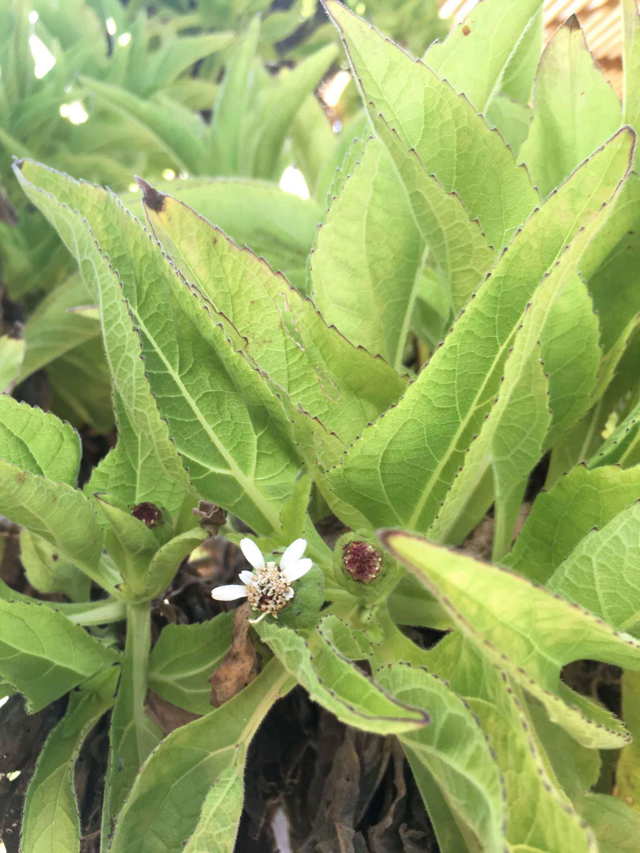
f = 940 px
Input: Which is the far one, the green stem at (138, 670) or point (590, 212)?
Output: The green stem at (138, 670).
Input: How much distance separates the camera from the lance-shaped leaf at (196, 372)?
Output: Approximately 20cm.
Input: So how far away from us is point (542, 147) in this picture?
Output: Approximately 25cm.
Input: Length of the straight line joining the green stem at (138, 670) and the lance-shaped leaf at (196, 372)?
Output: Approximately 8cm.
